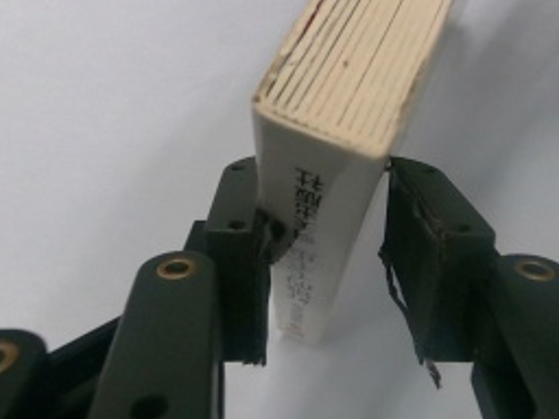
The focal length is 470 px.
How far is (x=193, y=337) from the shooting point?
0.062 metres

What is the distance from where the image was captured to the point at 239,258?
0.265 ft

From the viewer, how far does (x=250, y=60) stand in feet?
0.772

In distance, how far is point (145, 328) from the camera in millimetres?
64

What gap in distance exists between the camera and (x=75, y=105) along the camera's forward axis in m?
0.234

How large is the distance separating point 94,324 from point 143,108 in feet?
0.339

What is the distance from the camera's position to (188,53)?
0.793 feet

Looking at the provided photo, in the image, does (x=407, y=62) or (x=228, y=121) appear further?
(x=228, y=121)

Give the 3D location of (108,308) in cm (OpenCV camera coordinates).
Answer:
(-6.7, 3.9, 18.7)

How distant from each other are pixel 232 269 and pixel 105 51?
0.683ft

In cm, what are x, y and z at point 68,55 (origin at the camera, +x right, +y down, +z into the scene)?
(-11.0, -8.1, 25.0)

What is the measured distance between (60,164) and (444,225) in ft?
0.631

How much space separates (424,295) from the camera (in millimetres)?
84

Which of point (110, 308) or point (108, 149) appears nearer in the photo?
point (110, 308)

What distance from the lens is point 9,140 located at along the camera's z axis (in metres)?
0.229

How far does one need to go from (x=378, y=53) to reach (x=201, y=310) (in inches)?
1.96

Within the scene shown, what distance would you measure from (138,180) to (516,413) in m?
0.180

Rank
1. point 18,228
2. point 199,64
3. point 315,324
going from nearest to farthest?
point 315,324 → point 18,228 → point 199,64

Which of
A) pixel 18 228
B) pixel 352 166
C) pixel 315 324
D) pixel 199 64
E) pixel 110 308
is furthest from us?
pixel 199 64

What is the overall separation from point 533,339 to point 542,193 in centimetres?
15.1

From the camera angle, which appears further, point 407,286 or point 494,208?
point 494,208

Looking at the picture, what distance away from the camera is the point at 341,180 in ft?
0.255

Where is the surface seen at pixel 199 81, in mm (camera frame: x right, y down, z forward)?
(-39, -63, 233)
